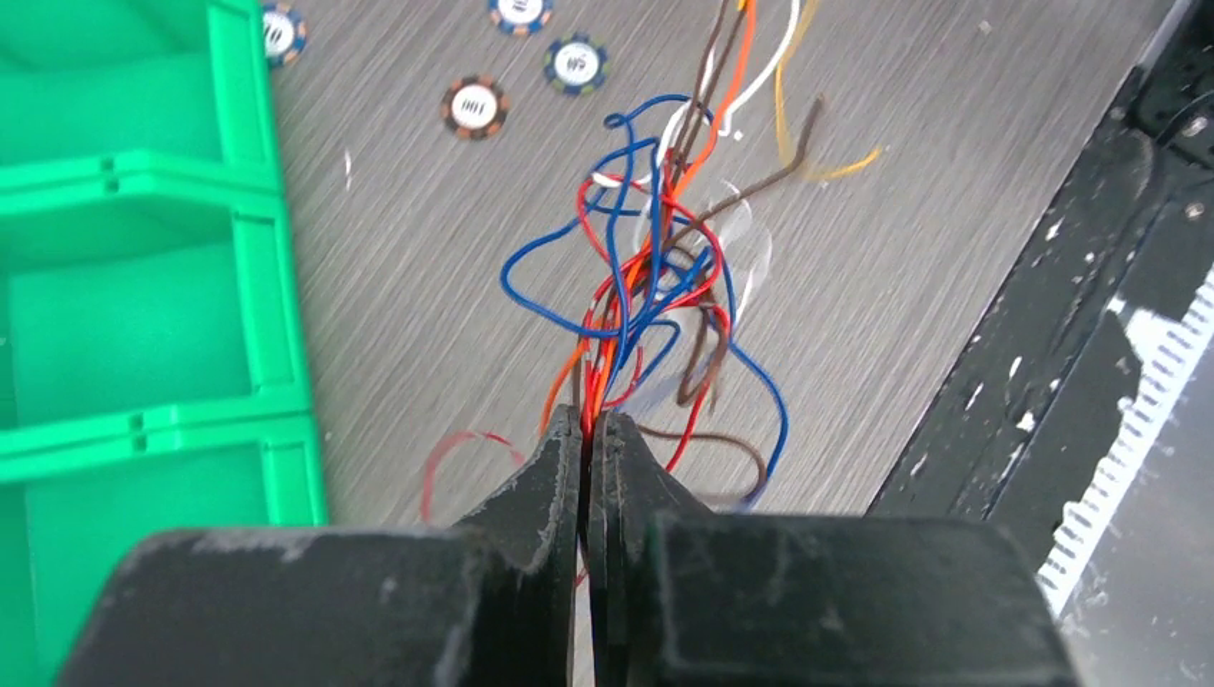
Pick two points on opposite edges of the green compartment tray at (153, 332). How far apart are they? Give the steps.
Actual size ~ 12.0 cm
Edges: (124, 175), (156, 428)
Size in the image = sqrt((156 - 124)**2 + (428 - 175)**2) = 255 px
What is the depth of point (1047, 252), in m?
0.392
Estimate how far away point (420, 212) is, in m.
0.373
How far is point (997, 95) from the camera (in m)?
0.402
